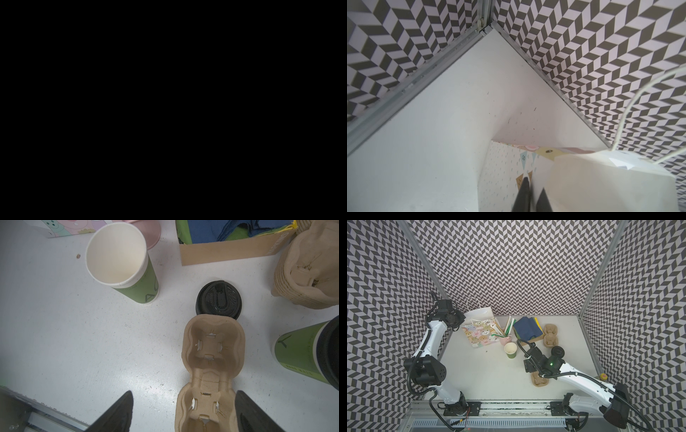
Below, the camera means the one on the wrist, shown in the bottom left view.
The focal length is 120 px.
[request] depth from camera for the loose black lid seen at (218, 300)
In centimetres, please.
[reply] 22.2 cm from the camera.
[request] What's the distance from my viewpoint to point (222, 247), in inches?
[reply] Roughly 8.8 in from the viewpoint.
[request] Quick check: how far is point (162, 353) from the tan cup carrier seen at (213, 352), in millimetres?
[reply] Roughly 102 mm in a straight line.
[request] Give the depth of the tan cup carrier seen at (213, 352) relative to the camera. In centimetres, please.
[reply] That's 23.6 cm.
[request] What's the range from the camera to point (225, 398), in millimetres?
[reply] 200 mm from the camera.
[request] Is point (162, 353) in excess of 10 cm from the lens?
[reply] Yes.
